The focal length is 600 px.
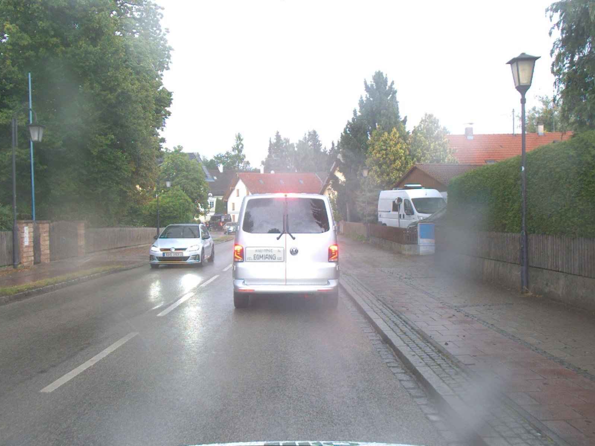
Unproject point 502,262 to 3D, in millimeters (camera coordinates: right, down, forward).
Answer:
(4307, 785, 12770)

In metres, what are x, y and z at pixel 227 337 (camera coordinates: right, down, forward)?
(-0.93, 1.45, 7.97)

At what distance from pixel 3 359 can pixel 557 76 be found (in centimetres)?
1143

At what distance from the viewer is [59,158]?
24319mm

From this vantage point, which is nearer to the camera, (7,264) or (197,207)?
(7,264)

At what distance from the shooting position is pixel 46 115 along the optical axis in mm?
25517

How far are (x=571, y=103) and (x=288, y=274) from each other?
699cm

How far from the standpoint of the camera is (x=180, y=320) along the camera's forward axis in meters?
9.42

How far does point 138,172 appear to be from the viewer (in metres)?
31.5

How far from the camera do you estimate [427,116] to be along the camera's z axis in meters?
39.4

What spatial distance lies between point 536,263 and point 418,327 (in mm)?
4084

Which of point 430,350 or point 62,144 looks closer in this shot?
point 430,350

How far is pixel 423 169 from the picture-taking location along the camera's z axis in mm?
32654

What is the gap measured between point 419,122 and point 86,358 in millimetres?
35620

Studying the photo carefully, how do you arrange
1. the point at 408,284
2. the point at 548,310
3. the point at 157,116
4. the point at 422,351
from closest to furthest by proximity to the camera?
the point at 422,351 → the point at 548,310 → the point at 408,284 → the point at 157,116

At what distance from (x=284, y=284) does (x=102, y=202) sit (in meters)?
21.7

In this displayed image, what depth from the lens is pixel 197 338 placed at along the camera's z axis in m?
7.92

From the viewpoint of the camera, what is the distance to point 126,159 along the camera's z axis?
96.3ft

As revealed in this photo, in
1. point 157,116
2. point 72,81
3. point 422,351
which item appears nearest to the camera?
point 422,351

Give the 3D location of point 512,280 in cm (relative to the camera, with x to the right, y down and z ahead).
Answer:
(430, 109, 1218)

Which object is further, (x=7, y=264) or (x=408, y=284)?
(x=7, y=264)

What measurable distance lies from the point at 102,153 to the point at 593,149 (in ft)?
69.4

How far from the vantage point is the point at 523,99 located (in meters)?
11.0
